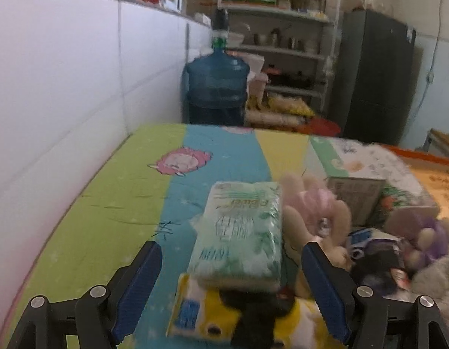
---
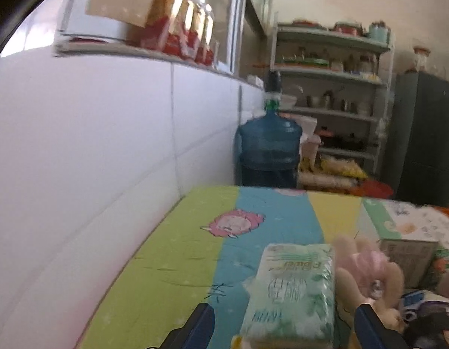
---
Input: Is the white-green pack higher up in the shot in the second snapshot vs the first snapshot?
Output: No.
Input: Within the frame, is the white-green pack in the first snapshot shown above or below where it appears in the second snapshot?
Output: Above.
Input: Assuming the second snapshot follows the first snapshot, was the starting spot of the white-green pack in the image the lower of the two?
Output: No.
